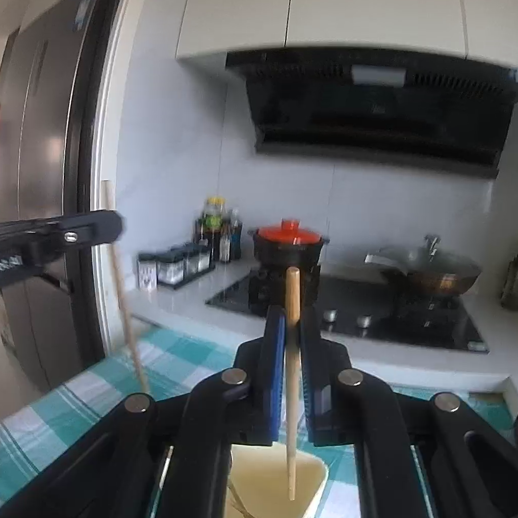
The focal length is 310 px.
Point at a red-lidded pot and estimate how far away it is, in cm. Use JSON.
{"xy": [283, 245], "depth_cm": 87.6}
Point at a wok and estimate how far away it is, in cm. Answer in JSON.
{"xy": [430, 270], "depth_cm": 72.2}
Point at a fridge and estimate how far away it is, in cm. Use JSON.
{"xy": [50, 328], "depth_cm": 88.8}
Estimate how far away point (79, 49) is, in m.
0.67
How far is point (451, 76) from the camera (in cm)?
67.5
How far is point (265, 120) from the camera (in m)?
1.04
